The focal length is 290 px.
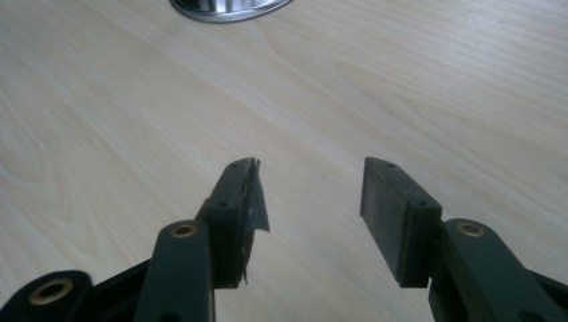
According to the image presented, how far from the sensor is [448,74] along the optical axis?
0.629 feet

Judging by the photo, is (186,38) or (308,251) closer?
(308,251)

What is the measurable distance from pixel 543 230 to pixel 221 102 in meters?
0.20

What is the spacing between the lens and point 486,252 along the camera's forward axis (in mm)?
60

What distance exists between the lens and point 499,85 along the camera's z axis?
182 millimetres

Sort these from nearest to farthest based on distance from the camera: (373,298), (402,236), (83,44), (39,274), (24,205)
(402,236)
(373,298)
(39,274)
(24,205)
(83,44)

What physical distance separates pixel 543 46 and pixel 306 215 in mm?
191

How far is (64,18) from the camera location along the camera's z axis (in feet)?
0.97

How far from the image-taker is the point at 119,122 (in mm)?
220

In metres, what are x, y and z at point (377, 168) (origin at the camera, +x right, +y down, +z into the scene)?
(0.030, 0.002, 0.093)

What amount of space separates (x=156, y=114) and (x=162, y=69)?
4.6 cm

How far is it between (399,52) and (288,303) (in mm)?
179

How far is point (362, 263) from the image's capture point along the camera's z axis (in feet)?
0.49

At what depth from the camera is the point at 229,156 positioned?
19.1 cm

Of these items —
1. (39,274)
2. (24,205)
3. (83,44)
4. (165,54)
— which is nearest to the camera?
(39,274)

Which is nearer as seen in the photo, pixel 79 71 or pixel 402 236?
pixel 402 236

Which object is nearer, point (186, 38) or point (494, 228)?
point (494, 228)

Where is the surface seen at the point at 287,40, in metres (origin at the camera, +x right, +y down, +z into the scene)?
(0.003, -0.094, 0.229)

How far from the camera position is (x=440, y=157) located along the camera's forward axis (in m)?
0.17

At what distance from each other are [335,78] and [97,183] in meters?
0.18

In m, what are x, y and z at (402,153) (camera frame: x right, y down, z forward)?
(0.071, -0.004, 0.172)

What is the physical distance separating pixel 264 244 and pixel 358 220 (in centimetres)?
5.3

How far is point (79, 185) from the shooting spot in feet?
0.66
